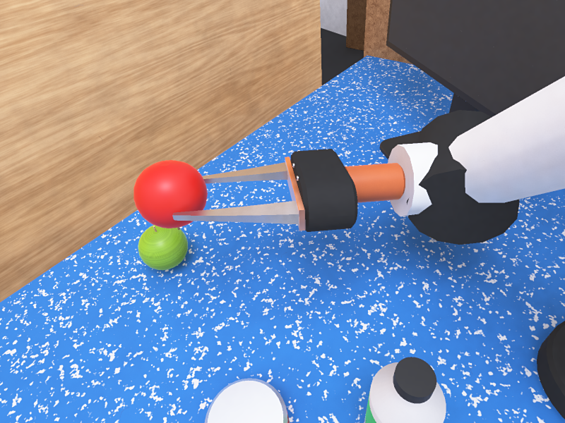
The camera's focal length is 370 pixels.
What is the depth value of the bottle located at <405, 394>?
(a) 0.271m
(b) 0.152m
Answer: (a)
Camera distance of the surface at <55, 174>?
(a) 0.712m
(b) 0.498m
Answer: (a)
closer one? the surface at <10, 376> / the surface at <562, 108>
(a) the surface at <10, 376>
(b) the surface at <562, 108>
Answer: (b)
